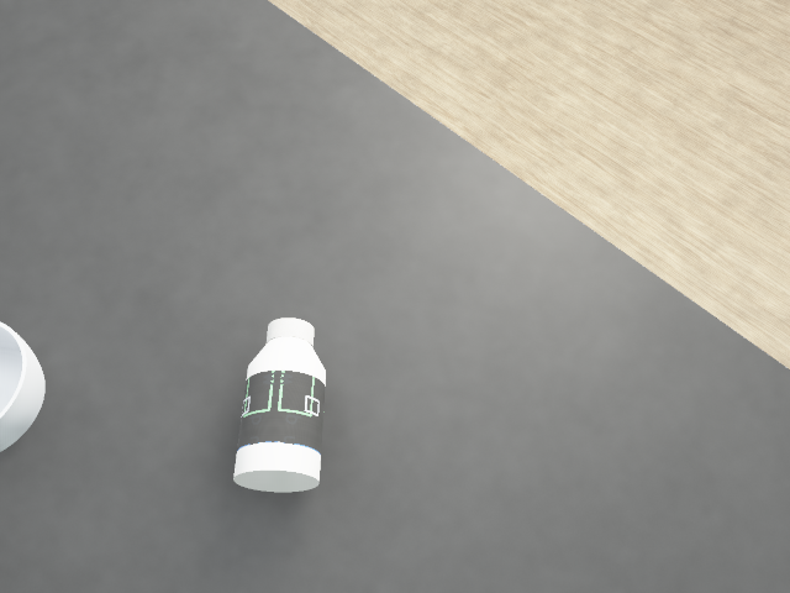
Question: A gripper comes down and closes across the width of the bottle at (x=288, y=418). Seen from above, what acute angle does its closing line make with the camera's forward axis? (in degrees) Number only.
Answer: 90

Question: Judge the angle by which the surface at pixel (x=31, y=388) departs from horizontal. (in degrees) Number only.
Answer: 86

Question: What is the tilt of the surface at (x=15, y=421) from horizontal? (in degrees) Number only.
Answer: 84

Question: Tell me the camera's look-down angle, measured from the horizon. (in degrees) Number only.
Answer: 59

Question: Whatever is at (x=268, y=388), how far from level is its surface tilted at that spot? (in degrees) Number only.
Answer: 13

